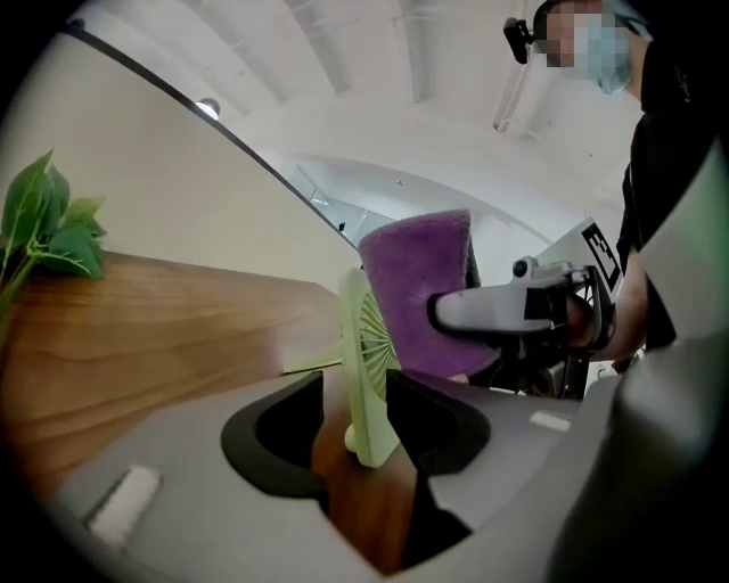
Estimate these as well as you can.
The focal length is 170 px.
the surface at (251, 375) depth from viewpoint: 14.1 cm
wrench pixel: Not in frame
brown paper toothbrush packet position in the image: Not in frame
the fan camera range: 11.4 cm
